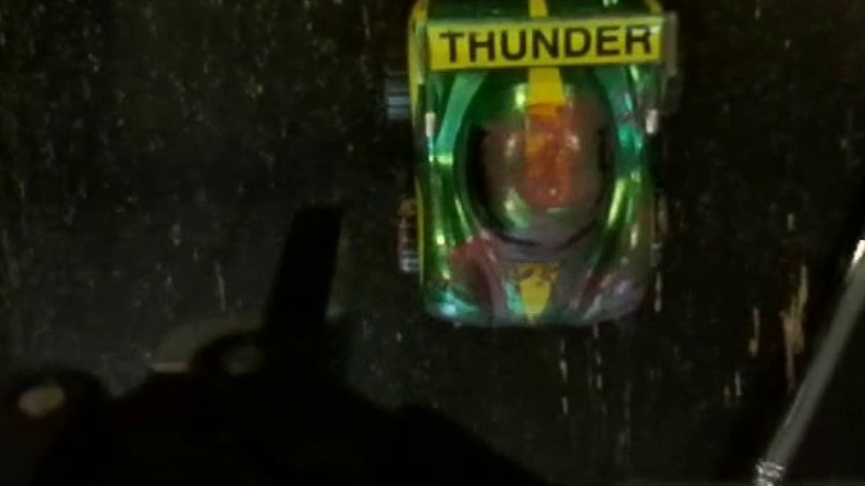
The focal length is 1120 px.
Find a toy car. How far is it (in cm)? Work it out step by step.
Pixel: (535, 89)
Endpoints: (414, 146), (652, 139)
Apparent size = √((652 − 414)² + (146 − 139)²) = 238 px
Real size ≈ 5.0 cm
Distance from the camera = focal length × real size / apparent size = 1120 × 5.0 / 238 = 23.5 cm
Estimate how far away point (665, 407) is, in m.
0.285
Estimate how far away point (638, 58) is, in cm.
22.8
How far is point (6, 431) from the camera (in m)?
0.102
